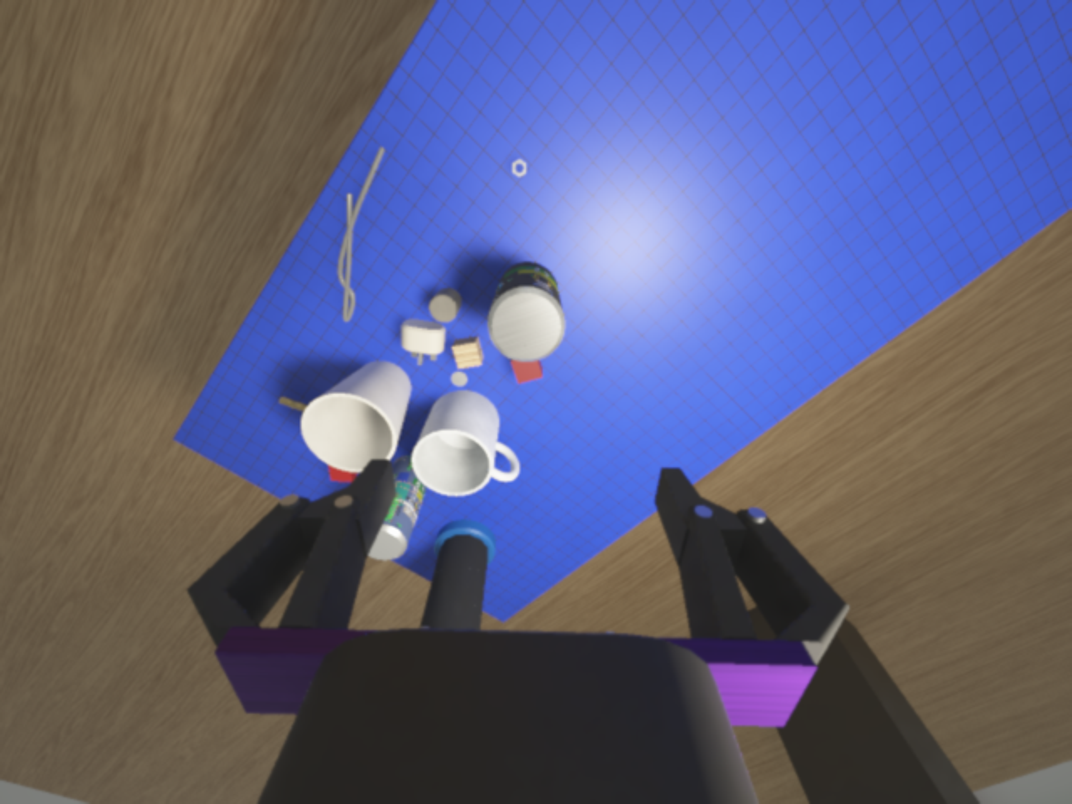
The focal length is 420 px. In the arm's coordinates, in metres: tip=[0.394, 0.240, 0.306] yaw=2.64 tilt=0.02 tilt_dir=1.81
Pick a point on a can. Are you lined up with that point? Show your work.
Can: at (526, 314)
Spot straight below the gripper: (530, 302)
Gap right in the picture ≈ -0.003 m
Gap up in the picture ≈ -0.010 m
Picture right, in the arm's axes = (cos(yaw), sin(yaw)) = (cos(2.64), sin(2.64)) = (-0.877, 0.481)
Picture up, in the arm's axes = (-sin(yaw), cos(yaw)) = (-0.481, -0.877)
Move = gap right × picture right + gap up × picture up = -0.003 × (-0.877, 0.481) + (-0.010) × (-0.481, -0.877) = (0.007, 0.007) m
Target = tip + move = (0.394, 0.240) + (0.007, 0.007) = (0.401, 0.247) m
Distance to move = √(0.007² + 0.007²) = 0.010 m
Lined up (within 0.02 m)? 0.010 < 0.02, so yes
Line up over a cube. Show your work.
Cube: at (526, 371)
Spot straight below the gripper: (530, 302)
Gap right in the picture ≈ -0.003 m
Gap up in the picture ≈ -0.103 m
Picture right, in the arm's axes = (cos(yaw), sin(yaw)) = (cos(2.64), sin(2.64)) = (-0.877, 0.481)
Picture up, in the arm's axes = (-sin(yaw), cos(yaw)) = (-0.481, -0.877)
Move = gap right × picture right + gap up × picture up = -0.003 × (-0.877, 0.481) + (-0.103) × (-0.481, -0.877) = (0.052, 0.089) m
Target = tip + move = (0.394, 0.240) + (0.052, 0.089) = (0.446, 0.329) m
Distance to move = √(0.052² + 0.089²) = 0.103 m
Lined up already (within 0.02 m)? 0.103 ≥ 0.02, so no
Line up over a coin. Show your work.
Coin: at (459, 379)
Spot straight below the gripper: (530, 302)
Gap right in the picture ≈ -0.084 m
Gap up in the picture ≈ -0.128 m
Picture right, in the arm's axes = (cos(yaw), sin(yaw)) = (cos(2.64), sin(2.64)) = (-0.877, 0.481)
Picture up, in the arm's axes = (-sin(yaw), cos(yaw)) = (-0.481, -0.877)
Move = gap right × picture right + gap up × picture up = -0.084 × (-0.877, 0.481) + (-0.128) × (-0.481, -0.877) = (0.135, 0.072) m
Target = tip + move = (0.394, 0.240) + (0.135, 0.072) = (0.529, 0.312) m
Distance to move = √(0.135² + 0.072²) = 0.153 m
Lined up already (within 0.02 m)? 0.153 ≥ 0.02, so no
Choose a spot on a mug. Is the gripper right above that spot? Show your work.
Mug: at (458, 453)
Spot straight below the gripper: (530, 302)
Gap right in the picture ≈ -0.090 m
Gap up in the picture ≈ -0.227 m
Picture right, in the arm's axes = (cos(yaw), sin(yaw)) = (cos(2.64), sin(2.64)) = (-0.877, 0.481)
Picture up, in the arm's axes = (-sin(yaw), cos(yaw)) = (-0.481, -0.877)
Move = gap right × picture right + gap up × picture up = -0.090 × (-0.877, 0.481) + (-0.227) × (-0.481, -0.877) = (0.188, 0.156) m
Target = tip + move = (0.394, 0.240) + (0.188, 0.156) = (0.582, 0.396) m
Distance to move = √(0.188² + 0.156²) = 0.244 m
Lined up (within 0.02 m)? 0.244 ≥ 0.02, so no
